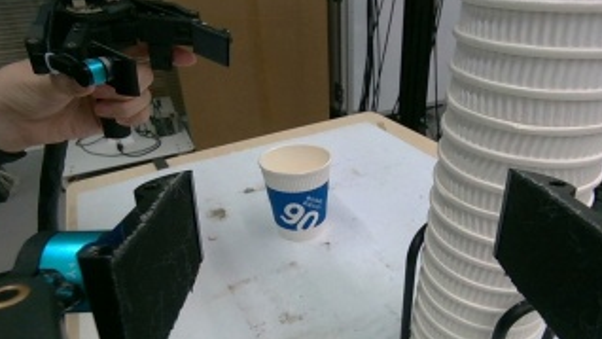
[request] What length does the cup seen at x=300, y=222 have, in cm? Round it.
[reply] 11 cm
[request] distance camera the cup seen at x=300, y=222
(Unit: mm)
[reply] 455 mm
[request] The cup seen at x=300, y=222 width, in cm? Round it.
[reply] 6 cm
